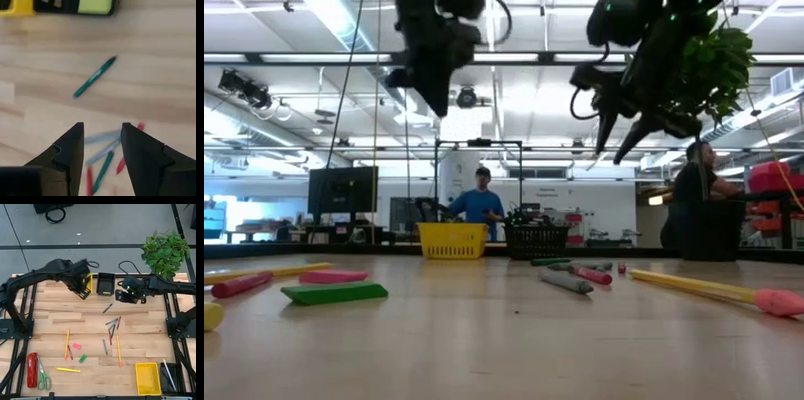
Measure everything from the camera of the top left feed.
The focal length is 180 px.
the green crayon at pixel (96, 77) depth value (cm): 26.1
